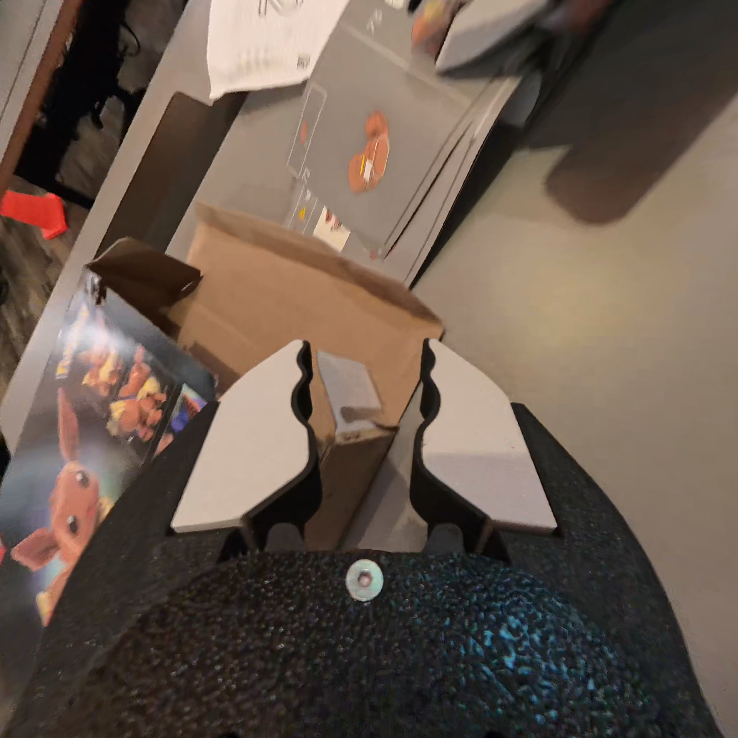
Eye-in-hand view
Estimate how far the blurred grey slip at (347, 387) lies from the point at (268, 363) in the physical scene. Give it in cm.
Answer:
6.3 centimeters
For this image, determine the depth of the blurred grey slip at (347, 387). Give it in cm.
Answer:
16.5 centimeters
What's the distance from my viewpoint to the point at (181, 88)? Give it in cm.
Answer:
34.4 centimeters
Depth estimate for the point at (329, 422), please. Give it in cm.
Answer:
13.9 centimeters
Can you tell how far the point at (268, 363) is from the camera? Give it in cm.
Answer:
10.8 centimeters
